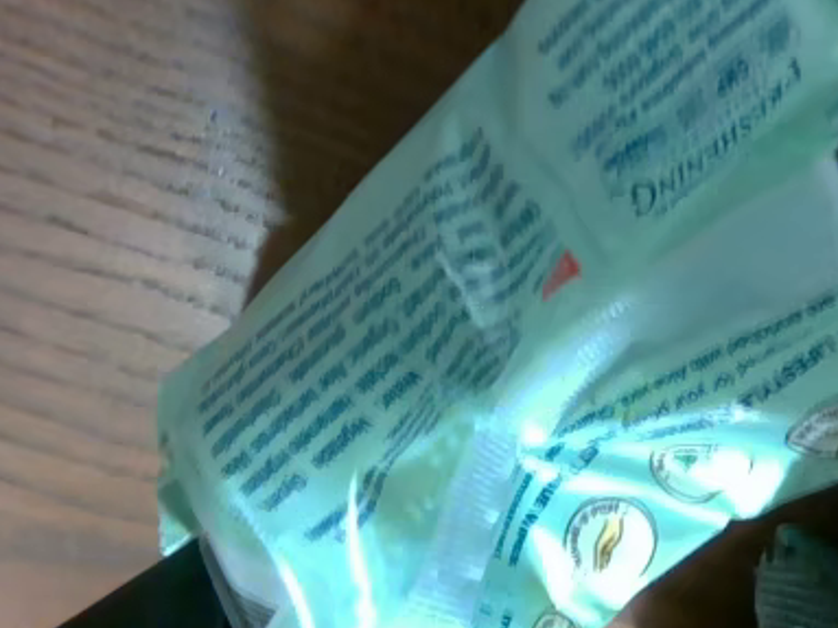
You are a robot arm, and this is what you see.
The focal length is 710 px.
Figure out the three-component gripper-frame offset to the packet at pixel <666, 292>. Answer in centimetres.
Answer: Right 1.5 centimeters; up 4.5 centimeters; back 1.0 centimeters.
